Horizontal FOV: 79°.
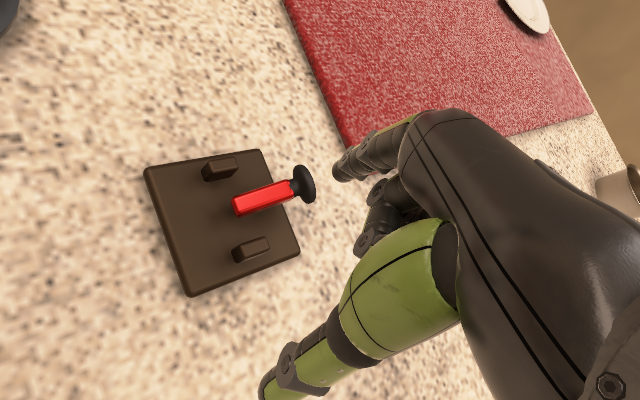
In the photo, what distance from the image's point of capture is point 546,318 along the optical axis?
68 millimetres

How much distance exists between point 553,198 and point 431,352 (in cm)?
33.8

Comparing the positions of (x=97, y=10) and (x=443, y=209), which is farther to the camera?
(x=97, y=10)

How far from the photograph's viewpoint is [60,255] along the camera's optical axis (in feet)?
0.799

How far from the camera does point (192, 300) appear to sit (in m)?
0.277

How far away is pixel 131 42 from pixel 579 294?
0.351 meters

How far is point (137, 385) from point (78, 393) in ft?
0.103

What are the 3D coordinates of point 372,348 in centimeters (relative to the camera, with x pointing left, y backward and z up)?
(-1.5, -11.4, -4.3)

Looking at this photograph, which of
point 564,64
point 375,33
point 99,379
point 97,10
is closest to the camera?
point 99,379

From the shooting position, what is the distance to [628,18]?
3292mm

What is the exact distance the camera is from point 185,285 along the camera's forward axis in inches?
10.57

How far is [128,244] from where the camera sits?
0.267 metres

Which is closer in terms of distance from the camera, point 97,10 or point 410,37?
point 97,10

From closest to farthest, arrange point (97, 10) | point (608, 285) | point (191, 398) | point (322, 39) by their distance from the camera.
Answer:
point (608, 285) < point (191, 398) < point (97, 10) < point (322, 39)

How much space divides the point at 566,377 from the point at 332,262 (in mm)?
293

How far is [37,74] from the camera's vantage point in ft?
0.890

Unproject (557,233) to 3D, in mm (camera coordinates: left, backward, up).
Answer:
(-45, -74, -6)

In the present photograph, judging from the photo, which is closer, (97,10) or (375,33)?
(97,10)

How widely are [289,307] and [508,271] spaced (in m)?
0.258

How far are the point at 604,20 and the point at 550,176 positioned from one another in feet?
14.422

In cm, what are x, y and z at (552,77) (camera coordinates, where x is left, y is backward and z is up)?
(-45.8, -77.1, 24.1)

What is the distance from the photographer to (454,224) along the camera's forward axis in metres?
0.096

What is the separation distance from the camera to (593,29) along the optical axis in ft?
11.443
